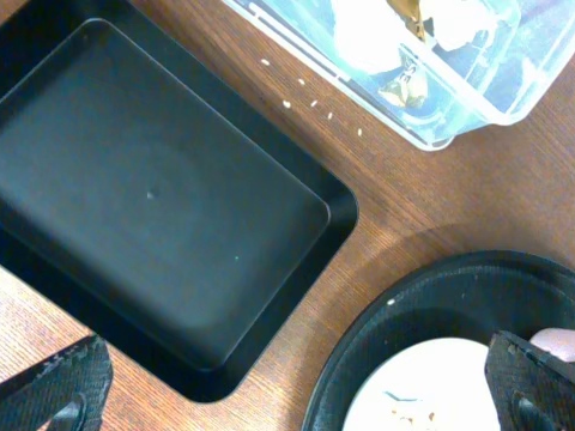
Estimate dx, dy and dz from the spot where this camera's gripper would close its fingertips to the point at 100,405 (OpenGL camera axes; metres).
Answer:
(-0.047, -0.011, 0.002)

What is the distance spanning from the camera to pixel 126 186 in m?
0.304

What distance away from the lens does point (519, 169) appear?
0.377m

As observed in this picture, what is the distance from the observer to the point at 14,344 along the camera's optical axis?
0.282 meters

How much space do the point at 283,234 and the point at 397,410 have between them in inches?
6.90

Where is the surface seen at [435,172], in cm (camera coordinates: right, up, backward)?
(13.9, 4.0, -35.8)

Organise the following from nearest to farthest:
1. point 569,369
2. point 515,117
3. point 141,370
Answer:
point 569,369
point 515,117
point 141,370

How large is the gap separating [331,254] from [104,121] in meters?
0.205

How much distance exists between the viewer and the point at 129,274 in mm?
299

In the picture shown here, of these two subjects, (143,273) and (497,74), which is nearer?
(143,273)

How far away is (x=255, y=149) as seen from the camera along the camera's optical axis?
0.325 m

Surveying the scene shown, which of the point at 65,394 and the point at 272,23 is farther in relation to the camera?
the point at 272,23

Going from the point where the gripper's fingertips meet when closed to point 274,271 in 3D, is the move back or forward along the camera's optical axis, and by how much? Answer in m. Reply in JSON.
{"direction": "forward", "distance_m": 0.225}

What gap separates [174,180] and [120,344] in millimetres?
126

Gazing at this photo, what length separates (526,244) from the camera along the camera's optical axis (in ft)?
1.217

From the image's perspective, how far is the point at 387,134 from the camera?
352mm

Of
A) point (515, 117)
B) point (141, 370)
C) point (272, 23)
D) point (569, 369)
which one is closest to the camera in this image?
point (569, 369)

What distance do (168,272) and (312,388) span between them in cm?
15.0

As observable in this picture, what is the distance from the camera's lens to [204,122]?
0.319 metres

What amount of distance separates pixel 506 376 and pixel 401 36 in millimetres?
220

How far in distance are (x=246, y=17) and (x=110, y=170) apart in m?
0.171

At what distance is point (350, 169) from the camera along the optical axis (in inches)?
13.46

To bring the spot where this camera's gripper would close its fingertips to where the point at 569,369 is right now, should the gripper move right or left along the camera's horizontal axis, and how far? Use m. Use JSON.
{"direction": "right", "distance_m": 0.050}

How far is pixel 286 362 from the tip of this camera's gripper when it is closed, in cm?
23.7

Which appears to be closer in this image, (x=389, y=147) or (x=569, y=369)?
(x=569, y=369)

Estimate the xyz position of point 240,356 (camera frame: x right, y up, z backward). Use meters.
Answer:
(-0.036, -0.109, -0.302)

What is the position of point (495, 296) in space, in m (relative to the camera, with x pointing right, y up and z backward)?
(0.195, -0.076, -0.355)
